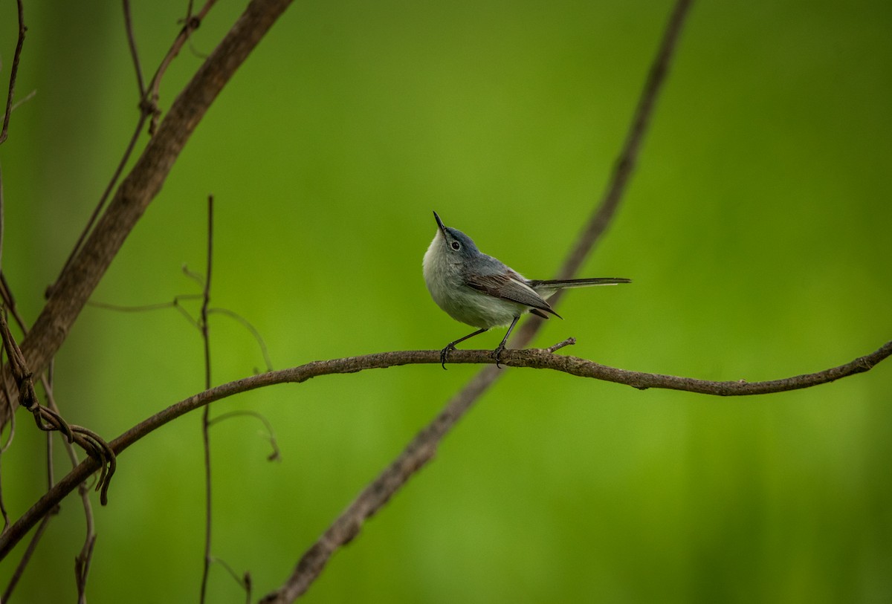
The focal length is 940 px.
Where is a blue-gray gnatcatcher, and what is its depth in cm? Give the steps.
Position in the image: (486, 287)
Edges: (425, 271), (630, 281)
Span in pixels = sqrt((630 - 425)**2 + (281 - 271)**2) = 205 px
Real span ~ 9.3 cm
Distance = focal length * real span / span in pixels = 940 * 9.3 / 205 = 42.6 cm
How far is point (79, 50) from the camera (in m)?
0.526
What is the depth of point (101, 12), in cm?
53.0
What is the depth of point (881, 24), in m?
0.565
